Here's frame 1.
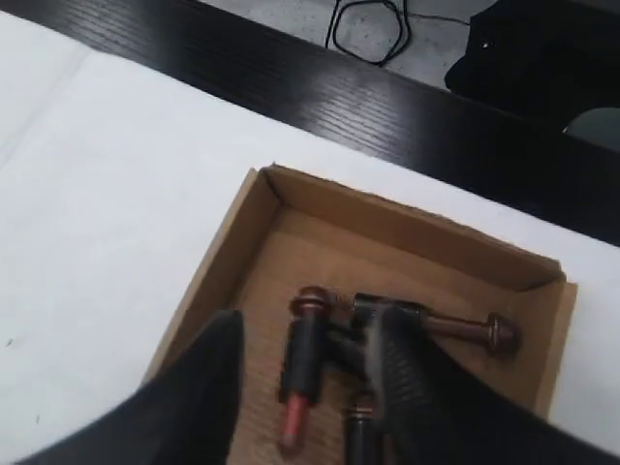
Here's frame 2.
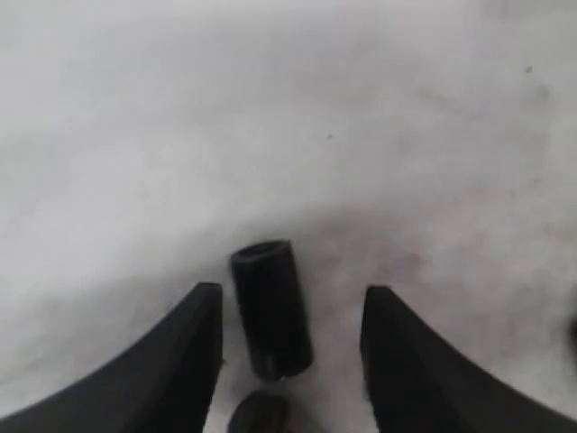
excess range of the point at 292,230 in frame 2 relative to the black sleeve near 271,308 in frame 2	2.5 cm.
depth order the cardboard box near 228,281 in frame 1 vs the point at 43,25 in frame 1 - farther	The point at 43,25 in frame 1.
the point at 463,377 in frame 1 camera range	8.5 cm.
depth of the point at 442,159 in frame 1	28.3 cm.
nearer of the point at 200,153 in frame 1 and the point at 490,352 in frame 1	The point at 490,352 in frame 1.
